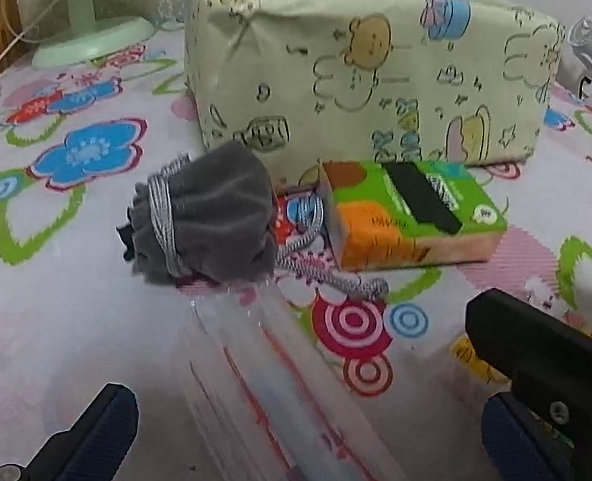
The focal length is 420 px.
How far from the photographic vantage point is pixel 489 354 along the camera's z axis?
0.299ft

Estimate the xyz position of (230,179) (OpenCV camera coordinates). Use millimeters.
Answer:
(-25, -23, 154)

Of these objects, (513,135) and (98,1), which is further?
(98,1)

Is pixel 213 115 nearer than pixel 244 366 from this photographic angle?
No

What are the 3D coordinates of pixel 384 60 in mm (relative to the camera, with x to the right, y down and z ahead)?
(37, -77, 162)

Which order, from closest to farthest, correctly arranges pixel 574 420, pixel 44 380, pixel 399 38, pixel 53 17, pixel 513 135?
pixel 574 420 → pixel 44 380 → pixel 399 38 → pixel 513 135 → pixel 53 17

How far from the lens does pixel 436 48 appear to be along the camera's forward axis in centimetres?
16.7

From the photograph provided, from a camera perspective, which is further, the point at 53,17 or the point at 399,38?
the point at 53,17

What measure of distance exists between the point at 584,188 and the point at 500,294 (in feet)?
0.686

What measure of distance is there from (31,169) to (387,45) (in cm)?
23.0

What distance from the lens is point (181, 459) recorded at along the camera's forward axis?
109 mm

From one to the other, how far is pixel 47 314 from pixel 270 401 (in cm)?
10.1

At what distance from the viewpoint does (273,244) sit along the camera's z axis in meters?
0.155

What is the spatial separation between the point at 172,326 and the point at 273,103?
96 mm

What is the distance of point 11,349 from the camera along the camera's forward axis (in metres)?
0.134

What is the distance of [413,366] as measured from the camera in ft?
0.447

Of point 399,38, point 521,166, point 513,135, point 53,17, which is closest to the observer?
point 399,38

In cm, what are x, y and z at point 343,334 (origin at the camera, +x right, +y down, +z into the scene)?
(1.7, 3.4, 14.6)

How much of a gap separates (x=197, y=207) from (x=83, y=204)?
98 mm

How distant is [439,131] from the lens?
0.657 feet

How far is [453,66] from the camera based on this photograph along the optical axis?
17.6 cm

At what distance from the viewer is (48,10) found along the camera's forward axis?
498mm

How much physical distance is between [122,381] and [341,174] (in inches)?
4.77
